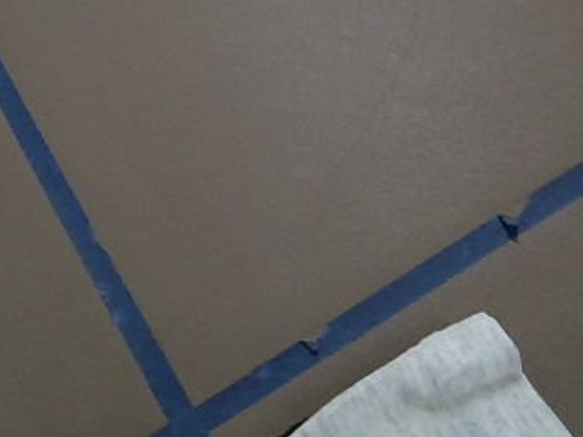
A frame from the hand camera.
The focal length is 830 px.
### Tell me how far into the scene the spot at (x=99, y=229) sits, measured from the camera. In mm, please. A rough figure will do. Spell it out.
Three hundred eighteen millimetres.

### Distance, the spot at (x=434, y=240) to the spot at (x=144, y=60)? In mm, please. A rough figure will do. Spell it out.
One hundred forty-six millimetres.

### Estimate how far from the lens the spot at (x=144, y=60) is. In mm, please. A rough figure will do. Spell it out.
Three hundred forty-nine millimetres.

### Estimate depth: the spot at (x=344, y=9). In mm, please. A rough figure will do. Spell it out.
Three hundred thirty-eight millimetres.

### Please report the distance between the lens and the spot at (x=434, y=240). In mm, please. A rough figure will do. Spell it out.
Two hundred eighty-seven millimetres.

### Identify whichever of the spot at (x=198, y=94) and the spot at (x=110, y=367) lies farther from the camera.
The spot at (x=198, y=94).

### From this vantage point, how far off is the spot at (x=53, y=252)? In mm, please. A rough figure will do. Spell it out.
Three hundred eighteen millimetres.

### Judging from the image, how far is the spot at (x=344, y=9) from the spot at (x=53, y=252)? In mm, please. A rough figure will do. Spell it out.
One hundred fifty millimetres.

